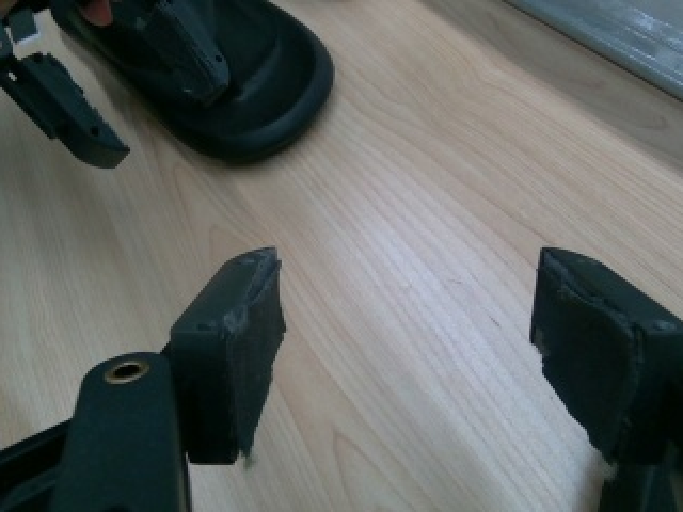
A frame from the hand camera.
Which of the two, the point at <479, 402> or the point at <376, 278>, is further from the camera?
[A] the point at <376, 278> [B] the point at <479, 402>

A

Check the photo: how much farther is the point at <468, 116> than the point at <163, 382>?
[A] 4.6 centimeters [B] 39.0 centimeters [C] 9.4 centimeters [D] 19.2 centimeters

D

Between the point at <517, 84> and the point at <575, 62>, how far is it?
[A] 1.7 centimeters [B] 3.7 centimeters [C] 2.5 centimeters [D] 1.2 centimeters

B

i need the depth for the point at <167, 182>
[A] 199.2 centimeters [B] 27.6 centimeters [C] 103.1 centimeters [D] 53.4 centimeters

B

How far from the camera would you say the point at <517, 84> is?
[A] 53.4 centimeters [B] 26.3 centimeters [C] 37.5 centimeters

B

